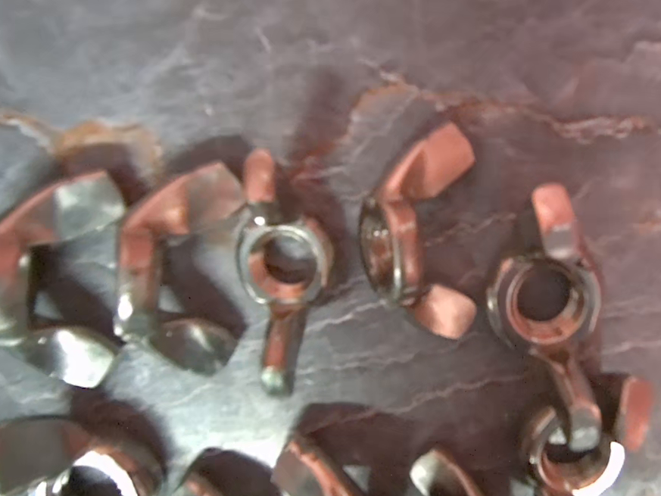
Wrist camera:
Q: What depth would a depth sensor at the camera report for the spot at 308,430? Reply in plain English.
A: About 10.0 centimetres.
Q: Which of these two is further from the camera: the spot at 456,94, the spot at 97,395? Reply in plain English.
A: The spot at 97,395 is further away.
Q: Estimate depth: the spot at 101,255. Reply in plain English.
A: Depth: 9.8 centimetres.
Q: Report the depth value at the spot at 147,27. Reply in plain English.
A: I'd say 8.9 centimetres.
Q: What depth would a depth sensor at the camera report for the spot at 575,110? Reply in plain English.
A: Roughly 7.8 centimetres from the viewpoint.
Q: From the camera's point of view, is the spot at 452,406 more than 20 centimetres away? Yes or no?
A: No
